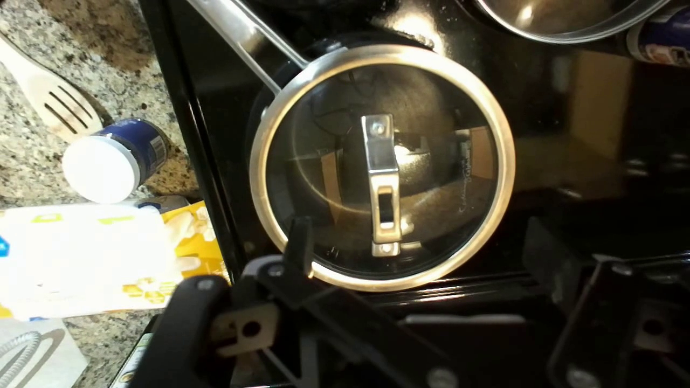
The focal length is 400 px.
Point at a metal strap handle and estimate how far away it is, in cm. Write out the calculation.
Location: (235, 34)
Edges: (232, 47), (261, 19)
Size in the image = sqrt((261 - 232)**2 + (47 - 19)**2) = 40 px
Physical size ~ 2.5 cm
Distance = focal length * physical size / size in the image = 400 * 2.5 / 40 = 25.0 cm
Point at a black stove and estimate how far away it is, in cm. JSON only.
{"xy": [595, 104], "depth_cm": 38.7}
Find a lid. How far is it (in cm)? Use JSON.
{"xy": [99, 163], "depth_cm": 36.6}
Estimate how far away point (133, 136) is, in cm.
39.2
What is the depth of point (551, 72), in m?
0.37
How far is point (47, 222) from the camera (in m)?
0.43
